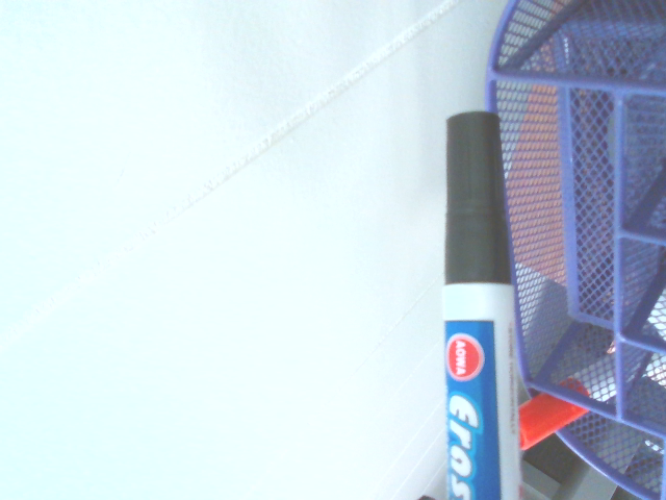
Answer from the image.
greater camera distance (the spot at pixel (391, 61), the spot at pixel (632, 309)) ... spot at pixel (391, 61)
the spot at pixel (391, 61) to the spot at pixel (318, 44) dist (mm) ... 47
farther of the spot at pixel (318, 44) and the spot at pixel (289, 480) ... spot at pixel (289, 480)
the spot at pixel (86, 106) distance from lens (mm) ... 158
